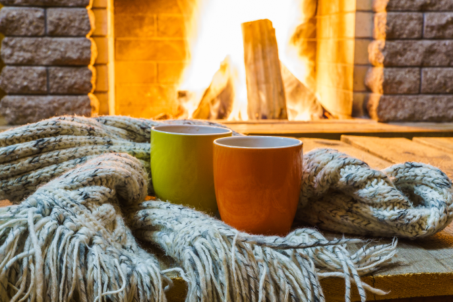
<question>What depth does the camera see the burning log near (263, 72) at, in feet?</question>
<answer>6.5 ft</answer>
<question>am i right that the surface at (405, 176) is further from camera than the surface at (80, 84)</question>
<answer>no</answer>
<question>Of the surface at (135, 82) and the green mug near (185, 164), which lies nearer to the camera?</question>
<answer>the green mug near (185, 164)</answer>
